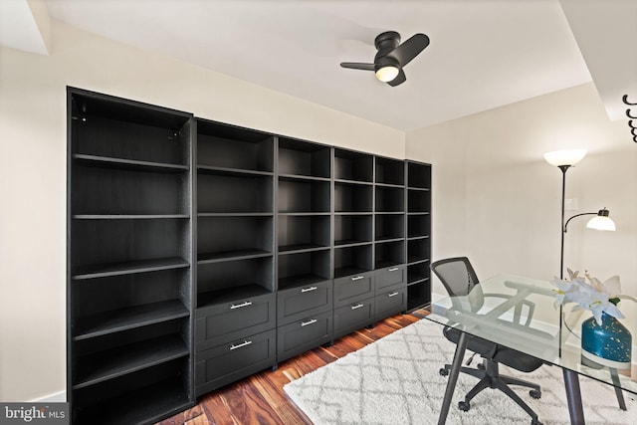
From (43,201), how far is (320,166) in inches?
84.4

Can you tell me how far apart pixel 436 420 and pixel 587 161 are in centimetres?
280

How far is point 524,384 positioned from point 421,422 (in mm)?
826

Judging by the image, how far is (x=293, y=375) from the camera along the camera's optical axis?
7.16ft

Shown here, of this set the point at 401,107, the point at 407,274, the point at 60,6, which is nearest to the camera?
the point at 60,6

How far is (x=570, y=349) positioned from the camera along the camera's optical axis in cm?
138

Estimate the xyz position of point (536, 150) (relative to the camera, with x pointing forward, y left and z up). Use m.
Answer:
(2.90, -2.43, 0.69)

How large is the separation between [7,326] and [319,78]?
9.20 ft

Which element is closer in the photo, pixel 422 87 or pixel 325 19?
pixel 325 19

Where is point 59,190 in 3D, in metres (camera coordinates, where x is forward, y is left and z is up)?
(1.67, 1.66, 0.14)

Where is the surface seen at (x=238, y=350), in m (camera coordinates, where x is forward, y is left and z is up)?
(2.04, 0.63, -1.08)

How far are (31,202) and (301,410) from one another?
2.18 metres

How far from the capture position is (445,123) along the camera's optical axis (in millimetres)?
3631

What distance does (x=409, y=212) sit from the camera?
140 inches

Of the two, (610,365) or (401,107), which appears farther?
(401,107)

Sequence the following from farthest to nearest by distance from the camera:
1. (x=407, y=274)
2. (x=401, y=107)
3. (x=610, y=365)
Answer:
(x=407, y=274), (x=401, y=107), (x=610, y=365)

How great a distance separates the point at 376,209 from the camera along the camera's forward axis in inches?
143

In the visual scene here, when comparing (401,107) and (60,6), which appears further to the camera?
(401,107)

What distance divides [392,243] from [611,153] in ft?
7.46

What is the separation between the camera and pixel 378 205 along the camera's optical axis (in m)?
3.66

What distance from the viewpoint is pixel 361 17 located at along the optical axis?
1.62 meters

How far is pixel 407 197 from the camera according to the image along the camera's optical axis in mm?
3480

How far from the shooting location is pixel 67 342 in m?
1.48
